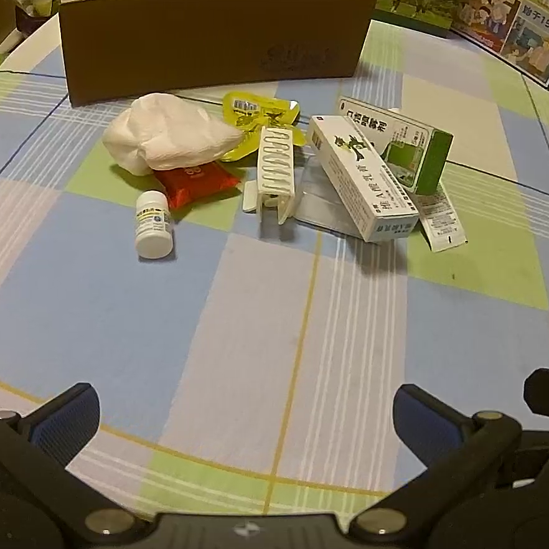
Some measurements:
| nearest pick (the brown box at (188, 10), the white pill bottle) | The white pill bottle |
| the white cloth width | 3.9 inches |
| viewer distance to the white cloth | 13.3 inches |
